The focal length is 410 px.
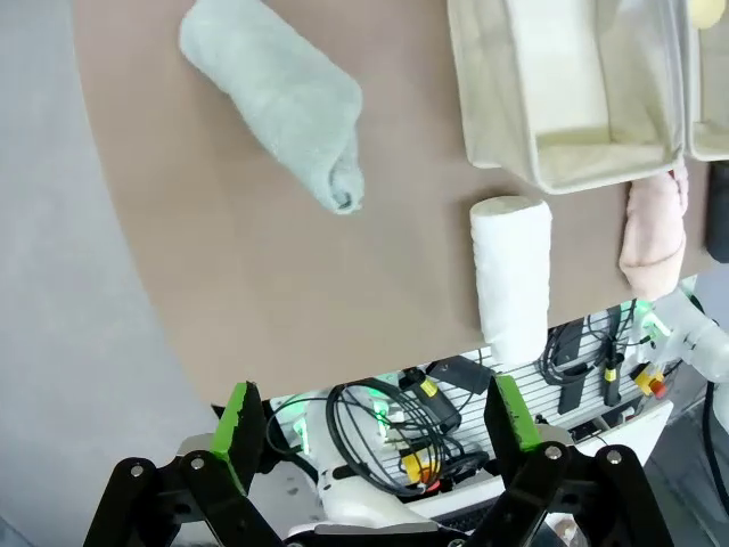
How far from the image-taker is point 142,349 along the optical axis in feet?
4.89

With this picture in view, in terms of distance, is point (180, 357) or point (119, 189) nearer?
point (119, 189)

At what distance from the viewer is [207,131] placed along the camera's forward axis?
14.99 inches

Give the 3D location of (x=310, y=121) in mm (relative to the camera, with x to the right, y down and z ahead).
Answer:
(-32, -98, 243)

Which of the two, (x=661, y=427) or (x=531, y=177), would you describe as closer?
(x=531, y=177)

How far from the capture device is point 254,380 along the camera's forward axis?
533 mm

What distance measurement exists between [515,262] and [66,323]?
1674mm

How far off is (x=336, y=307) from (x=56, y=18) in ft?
4.42

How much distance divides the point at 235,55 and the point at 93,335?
5.142ft

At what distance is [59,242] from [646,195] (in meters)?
1.67

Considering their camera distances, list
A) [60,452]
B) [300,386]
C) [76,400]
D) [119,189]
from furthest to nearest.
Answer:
1. [60,452]
2. [76,400]
3. [300,386]
4. [119,189]

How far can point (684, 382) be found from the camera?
2488 mm

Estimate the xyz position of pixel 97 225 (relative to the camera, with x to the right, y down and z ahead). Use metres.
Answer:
(-0.924, -0.187, 1.227)

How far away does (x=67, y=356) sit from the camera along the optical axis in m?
1.44

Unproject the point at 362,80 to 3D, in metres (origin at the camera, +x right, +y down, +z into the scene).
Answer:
(0.001, -0.200, 0.383)

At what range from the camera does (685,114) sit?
31.6cm

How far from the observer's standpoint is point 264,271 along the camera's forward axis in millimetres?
464

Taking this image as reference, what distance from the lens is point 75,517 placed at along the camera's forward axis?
2.02 metres

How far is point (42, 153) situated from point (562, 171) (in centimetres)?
150.6

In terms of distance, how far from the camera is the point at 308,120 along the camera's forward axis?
243 millimetres

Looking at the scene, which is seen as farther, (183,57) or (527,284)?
(527,284)

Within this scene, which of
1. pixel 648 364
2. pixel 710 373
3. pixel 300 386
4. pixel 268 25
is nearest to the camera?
pixel 268 25

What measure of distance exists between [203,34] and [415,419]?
2.359 ft
